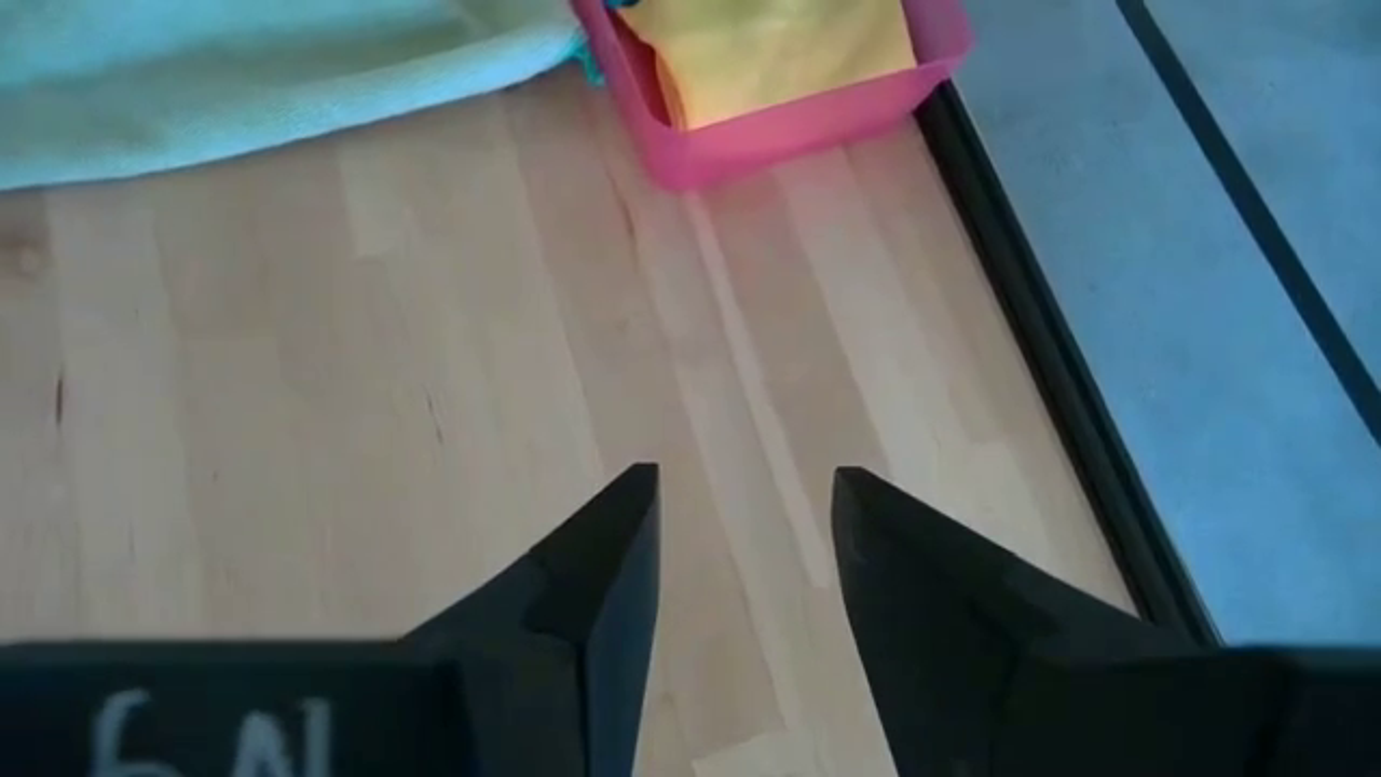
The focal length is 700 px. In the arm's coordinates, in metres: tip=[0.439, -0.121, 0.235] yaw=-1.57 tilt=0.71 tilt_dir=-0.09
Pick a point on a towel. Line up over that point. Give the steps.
Towel: pixel (152, 85)
Going straight down, the gripper lands at: (667, 594)
Gap right in the picture ≈ -0.276 m
Gap up in the picture ≈ 0.248 m
Picture right, in the arm's axes = (cos(yaw), sin(yaw)) = (cos(-1.57), sin(-1.57)) = (0.001, -1.000)
Picture up, in the arm's axes = (-sin(yaw), cos(yaw)) = (1.000, 0.001)
Move = gap right · picture right + gap up · picture up = -0.276 · (0.001, -1.000) + 0.248 · (1.000, 0.001) = (0.248, 0.276) m
New position = tip + move = (0.439, -0.121) + (0.248, 0.276) = (0.687, 0.155) m
Distance to move = √(0.248² + 0.276²) = 0.371 m
Lined up before the move (within 0.02 m)? 0.371 ≥ 0.02, so no
